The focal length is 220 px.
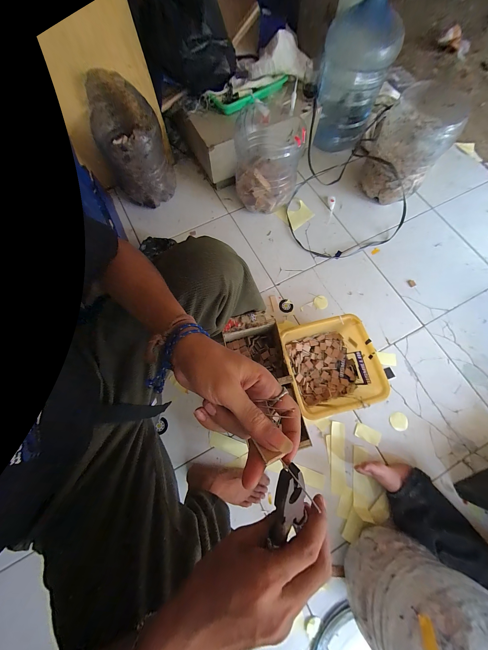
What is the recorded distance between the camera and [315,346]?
754 millimetres

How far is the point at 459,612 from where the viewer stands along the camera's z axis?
36.7cm

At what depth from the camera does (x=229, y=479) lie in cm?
62.7

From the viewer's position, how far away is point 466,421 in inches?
27.76

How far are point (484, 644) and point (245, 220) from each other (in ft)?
3.839

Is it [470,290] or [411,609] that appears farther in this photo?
[470,290]

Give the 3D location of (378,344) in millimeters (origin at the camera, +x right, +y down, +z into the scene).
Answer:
(483, 71, 795)

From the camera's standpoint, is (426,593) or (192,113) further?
(192,113)

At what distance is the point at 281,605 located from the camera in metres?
0.166

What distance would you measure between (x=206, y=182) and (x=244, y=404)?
3.487 ft

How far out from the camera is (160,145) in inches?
34.08

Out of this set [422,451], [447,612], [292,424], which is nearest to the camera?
[292,424]

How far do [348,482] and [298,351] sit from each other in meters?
0.413

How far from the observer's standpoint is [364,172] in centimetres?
88.2

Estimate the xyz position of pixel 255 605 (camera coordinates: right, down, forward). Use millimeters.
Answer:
(8, 207, 164)

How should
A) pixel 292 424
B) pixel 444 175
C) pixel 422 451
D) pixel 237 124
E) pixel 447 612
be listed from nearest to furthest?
pixel 292 424
pixel 447 612
pixel 422 451
pixel 237 124
pixel 444 175

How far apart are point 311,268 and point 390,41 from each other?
0.729m

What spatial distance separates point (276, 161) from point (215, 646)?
38.16 inches

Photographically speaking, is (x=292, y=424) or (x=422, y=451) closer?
(x=292, y=424)

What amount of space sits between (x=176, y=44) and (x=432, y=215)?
109.9 cm

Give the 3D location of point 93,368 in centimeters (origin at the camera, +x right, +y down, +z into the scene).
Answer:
(-27.3, 7.9, 40.1)

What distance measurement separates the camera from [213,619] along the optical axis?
17.1 cm

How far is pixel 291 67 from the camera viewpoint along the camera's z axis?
2.517ft
